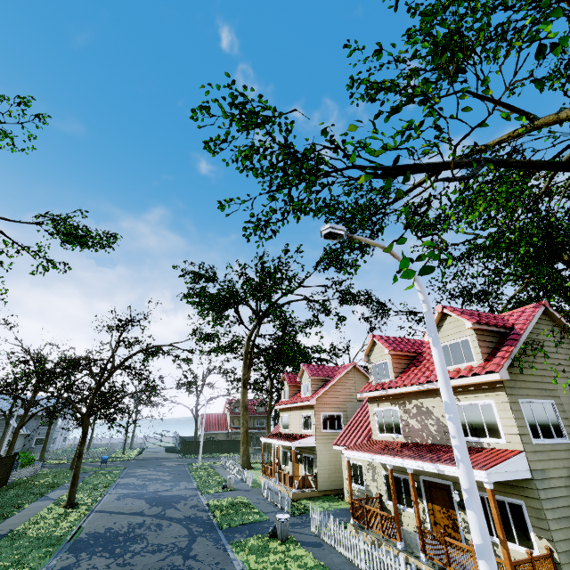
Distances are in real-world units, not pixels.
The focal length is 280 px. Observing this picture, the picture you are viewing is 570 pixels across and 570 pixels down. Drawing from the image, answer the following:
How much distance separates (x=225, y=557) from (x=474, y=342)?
44.0 feet

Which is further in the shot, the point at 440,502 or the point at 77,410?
the point at 77,410

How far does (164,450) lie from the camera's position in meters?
58.7

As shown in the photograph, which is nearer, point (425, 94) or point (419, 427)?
point (425, 94)

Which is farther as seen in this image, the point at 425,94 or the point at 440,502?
the point at 440,502

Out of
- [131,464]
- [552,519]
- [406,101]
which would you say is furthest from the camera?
[131,464]

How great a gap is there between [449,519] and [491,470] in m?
4.73

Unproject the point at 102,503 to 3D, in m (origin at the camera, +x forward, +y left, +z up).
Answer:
(19.75, 12.62, -15.15)

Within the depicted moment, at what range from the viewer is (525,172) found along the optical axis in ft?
29.7

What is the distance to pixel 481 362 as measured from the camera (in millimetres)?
10984

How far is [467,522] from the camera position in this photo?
10.6 meters

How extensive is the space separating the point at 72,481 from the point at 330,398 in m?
18.9

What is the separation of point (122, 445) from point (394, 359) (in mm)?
70319

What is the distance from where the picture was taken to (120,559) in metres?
11.5

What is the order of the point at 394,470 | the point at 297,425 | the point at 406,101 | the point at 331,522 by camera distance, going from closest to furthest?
the point at 406,101
the point at 331,522
the point at 394,470
the point at 297,425

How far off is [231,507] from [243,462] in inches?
624

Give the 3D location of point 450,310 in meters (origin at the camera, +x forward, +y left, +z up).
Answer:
(12.36, -7.16, -1.10)

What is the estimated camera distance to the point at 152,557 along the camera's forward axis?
11.7 m

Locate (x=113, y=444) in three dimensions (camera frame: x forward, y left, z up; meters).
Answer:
(62.25, 37.45, -34.92)

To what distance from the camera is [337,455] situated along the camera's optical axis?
71.9 feet

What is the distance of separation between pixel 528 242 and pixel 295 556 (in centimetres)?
2302

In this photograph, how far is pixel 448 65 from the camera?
938 cm

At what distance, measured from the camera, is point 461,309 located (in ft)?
42.8
